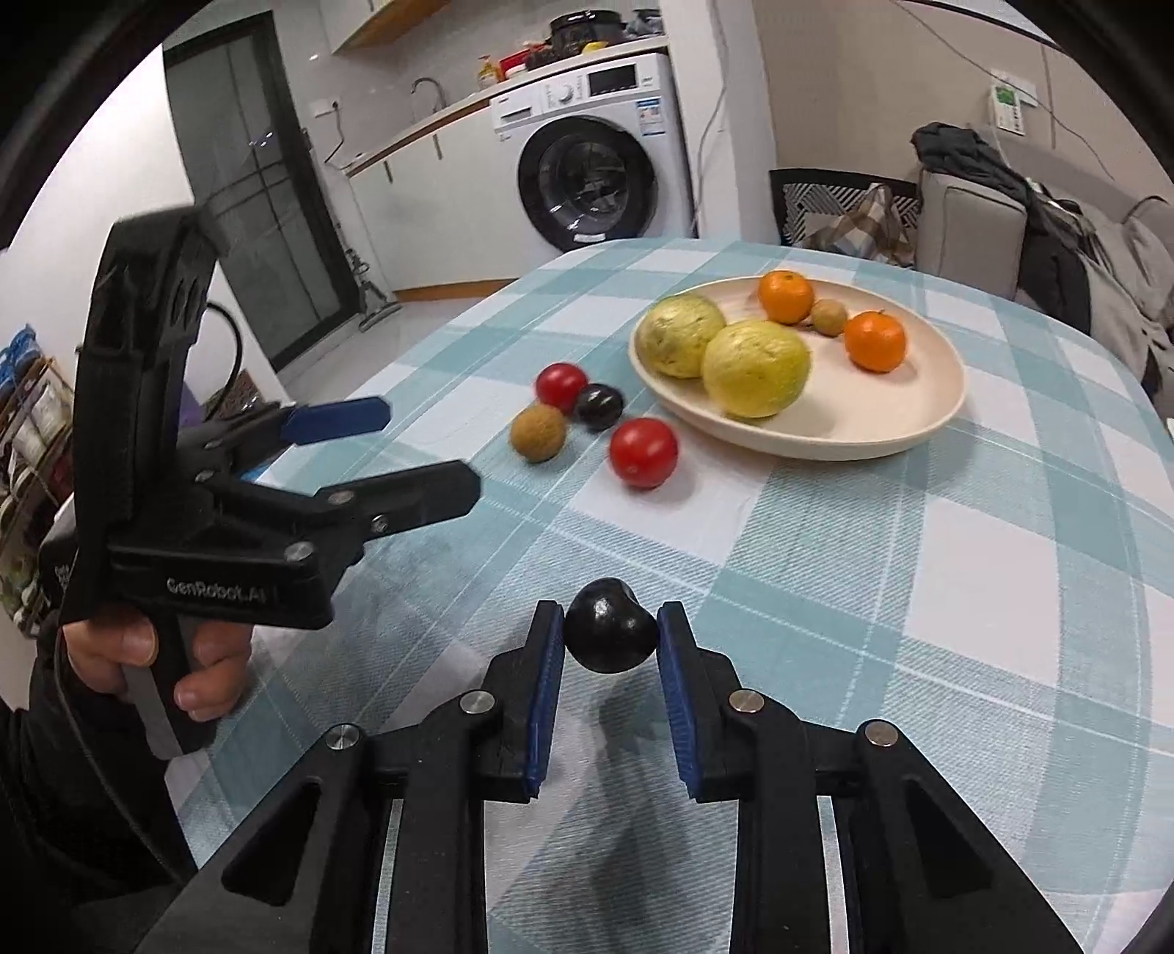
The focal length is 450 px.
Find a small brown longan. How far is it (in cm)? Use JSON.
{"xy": [540, 428], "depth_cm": 21.1}
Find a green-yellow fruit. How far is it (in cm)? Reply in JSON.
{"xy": [756, 365], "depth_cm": 18.1}
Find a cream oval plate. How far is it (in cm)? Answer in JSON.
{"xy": [850, 412], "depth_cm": 20.7}
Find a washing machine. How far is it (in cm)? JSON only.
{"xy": [593, 140], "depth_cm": 93.1}
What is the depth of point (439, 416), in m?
0.28
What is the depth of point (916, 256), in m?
1.00
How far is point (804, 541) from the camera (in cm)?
16.6
